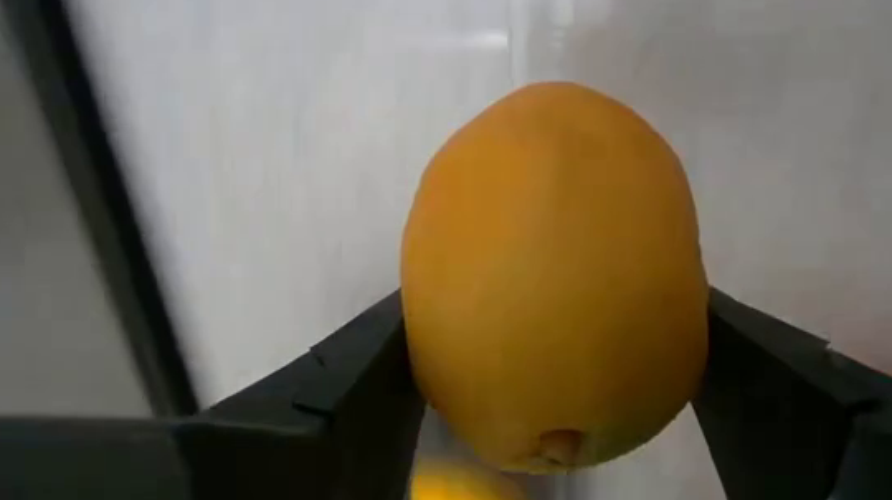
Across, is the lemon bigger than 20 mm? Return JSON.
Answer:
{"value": true}
